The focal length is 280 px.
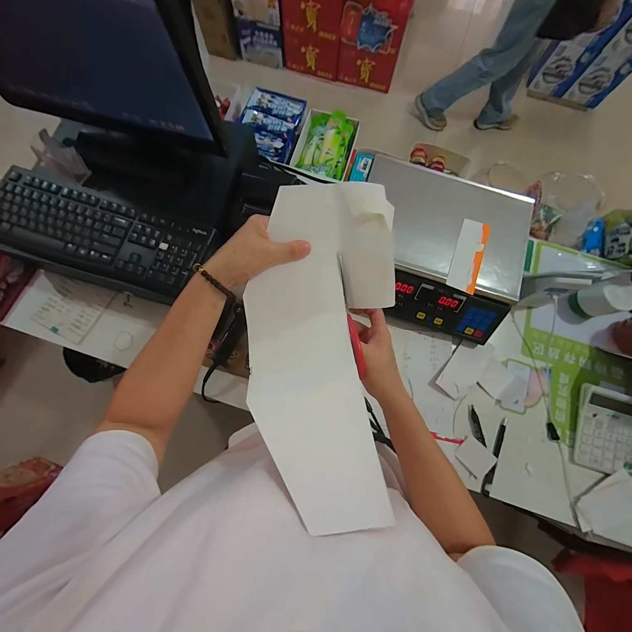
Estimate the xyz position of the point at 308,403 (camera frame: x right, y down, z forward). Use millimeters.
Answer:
(-8, 96, 306)

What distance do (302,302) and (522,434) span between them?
0.556 meters

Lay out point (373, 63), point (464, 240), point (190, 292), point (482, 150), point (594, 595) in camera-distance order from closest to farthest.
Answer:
point (190, 292) → point (464, 240) → point (594, 595) → point (373, 63) → point (482, 150)

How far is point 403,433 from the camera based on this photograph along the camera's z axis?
35.0cm

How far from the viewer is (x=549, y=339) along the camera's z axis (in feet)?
2.033

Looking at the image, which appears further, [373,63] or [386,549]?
[373,63]

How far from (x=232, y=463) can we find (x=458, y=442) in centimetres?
47.2

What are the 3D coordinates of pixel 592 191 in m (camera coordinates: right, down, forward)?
(0.630, -0.284, 0.643)

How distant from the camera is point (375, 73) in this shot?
169.6cm

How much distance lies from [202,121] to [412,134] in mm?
1560

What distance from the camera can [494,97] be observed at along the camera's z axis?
1.566 m

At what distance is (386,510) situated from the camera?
0.219 metres

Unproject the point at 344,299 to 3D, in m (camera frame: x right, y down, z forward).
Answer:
(0.037, -0.021, 0.365)

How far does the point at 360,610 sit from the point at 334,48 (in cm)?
226.2

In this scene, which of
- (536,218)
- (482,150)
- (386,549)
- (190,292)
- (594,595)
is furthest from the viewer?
(482,150)

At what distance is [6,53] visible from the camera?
462 millimetres

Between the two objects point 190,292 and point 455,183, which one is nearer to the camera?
point 190,292

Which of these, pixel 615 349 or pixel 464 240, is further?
pixel 615 349

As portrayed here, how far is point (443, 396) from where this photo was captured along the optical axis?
599mm

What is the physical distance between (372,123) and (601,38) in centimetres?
120.3

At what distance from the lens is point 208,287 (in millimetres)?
319

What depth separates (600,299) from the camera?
1.907 feet

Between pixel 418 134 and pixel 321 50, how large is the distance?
2.494 feet
